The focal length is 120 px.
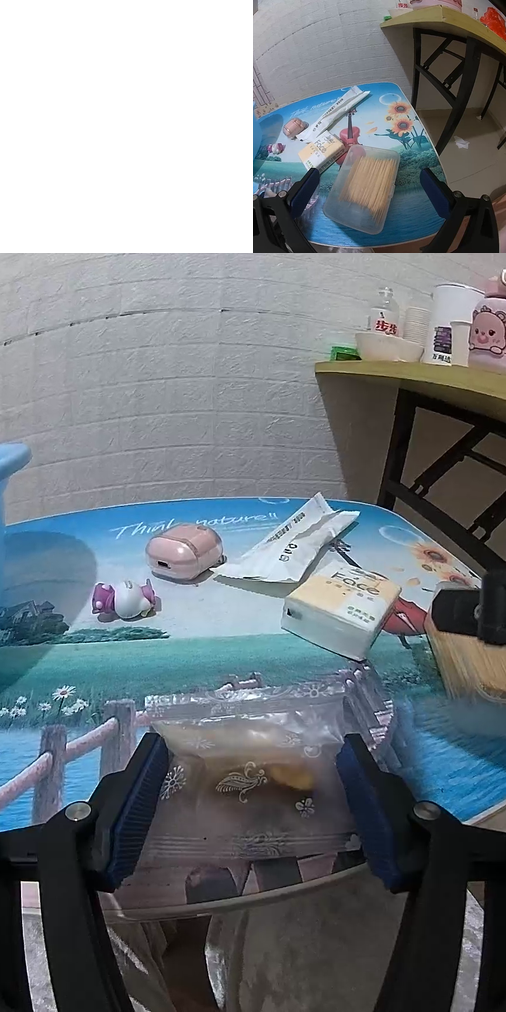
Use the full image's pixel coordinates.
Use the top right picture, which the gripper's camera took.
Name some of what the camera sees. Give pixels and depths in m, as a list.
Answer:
- pink rounded earbud case [293,127]: 0.188 m
- long white paper sachet [338,111]: 0.223 m
- yellow-and-white tissue pack [322,151]: 0.144 m

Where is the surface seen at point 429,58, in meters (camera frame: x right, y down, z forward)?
(0.235, -0.314, 0.452)

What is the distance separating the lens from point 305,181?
75 mm

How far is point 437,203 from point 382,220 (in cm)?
6.3

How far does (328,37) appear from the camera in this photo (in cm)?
48.3

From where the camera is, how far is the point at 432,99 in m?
0.869

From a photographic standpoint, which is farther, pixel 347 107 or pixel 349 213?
pixel 347 107

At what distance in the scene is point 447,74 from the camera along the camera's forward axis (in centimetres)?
67.6

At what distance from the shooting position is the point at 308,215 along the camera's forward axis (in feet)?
0.321

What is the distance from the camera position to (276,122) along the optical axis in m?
0.256

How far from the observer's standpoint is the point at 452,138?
830 mm

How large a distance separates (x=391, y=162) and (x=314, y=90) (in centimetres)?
79.8

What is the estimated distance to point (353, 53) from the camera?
1.915 feet

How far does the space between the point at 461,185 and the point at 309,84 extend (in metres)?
1.217

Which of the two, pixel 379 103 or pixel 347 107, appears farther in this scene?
pixel 379 103

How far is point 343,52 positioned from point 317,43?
0.567 feet

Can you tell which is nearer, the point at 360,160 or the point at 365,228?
the point at 365,228

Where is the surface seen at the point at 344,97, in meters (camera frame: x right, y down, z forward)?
(-0.079, -0.067, 0.259)
